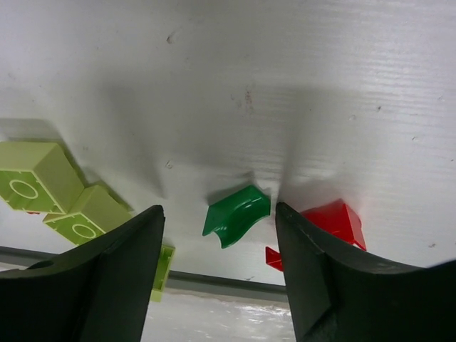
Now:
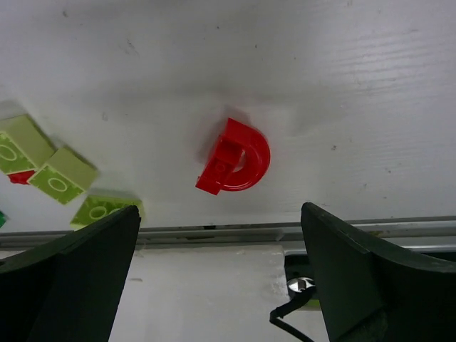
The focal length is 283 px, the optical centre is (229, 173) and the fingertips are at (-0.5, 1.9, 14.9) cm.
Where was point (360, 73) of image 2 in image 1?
out of view
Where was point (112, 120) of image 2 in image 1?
[178, 169]
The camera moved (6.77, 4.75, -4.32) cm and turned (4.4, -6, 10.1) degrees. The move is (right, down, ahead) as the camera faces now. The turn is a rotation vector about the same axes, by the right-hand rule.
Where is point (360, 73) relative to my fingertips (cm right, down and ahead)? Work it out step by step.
Same point in image 1: out of view, so can't triangulate
Depth by eye ≈ 15.1 cm
Right of the camera = (x - centre x) · depth / focal length = (360 - 229) · 15.1 / 283 = 7.0 cm
Down from the camera = (y - centre y) · depth / focal length = (73 - 173) · 15.1 / 283 = -5.3 cm
From the fingertips = (right, down, depth) - fingertips = (7.0, -5.3, 15.1) - (-0.5, 1.9, 14.9) = (7.5, -7.2, 0.2) cm
Would closing now pinch that exact spot? no
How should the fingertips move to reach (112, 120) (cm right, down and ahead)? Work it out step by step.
Same point in image 1: (178, 169)
Lens distortion: small
With the camera's turn undone = (178, 169) rotated by (-4.4, 6, -10.1) degrees = (210, 197)
Parallax in x = 210 - 112 = 98 px
Pixels from centre = 210 - 229 = -19 px
Depth = (focal length · move right - pixels from centre · move ahead) / parallax = (283 · 6.77 - (-19) · (-4.32)) / 98 = (1915.91 - 82.08) / 98 = 1833.83 / 98 = 18.7 cm
Right of the camera = (x - centre x) · depth / focal length = (112 - 229) · 18.7 / 283 = -7.7 cm
Down from the camera = (y - centre y) · depth / focal length = (120 - 173) · 18.7 / 283 = -3.5 cm
From the fingertips = (right, down, depth) - fingertips = (-7.7, -3.5, 18.7) - (-0.5, 1.9, 14.9) = (-7.2, -5.4, 3.8) cm
Would closing now pinch that exact spot? no
